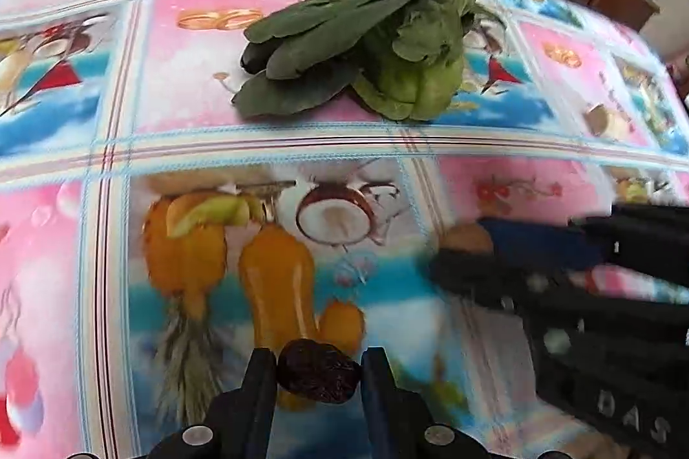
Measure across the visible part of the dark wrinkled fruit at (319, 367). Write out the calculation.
Real span ≈ 1.8 cm
Endpoints: (309, 399), (327, 343)
Span in pixels = √((327 - 309)² + (399 - 343)²) = 59 px
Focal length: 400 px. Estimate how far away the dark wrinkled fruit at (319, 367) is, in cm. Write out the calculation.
Distance from the camera = focal length × real span / span in pixels = 400 × 1.8 / 59 = 12.2 cm
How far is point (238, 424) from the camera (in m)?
0.084
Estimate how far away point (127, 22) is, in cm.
19.9
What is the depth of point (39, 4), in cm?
19.7
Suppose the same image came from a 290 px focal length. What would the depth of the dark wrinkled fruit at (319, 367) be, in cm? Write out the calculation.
Distance from the camera = focal length × real span / span in pixels = 290 × 1.8 / 59 = 8.8 cm
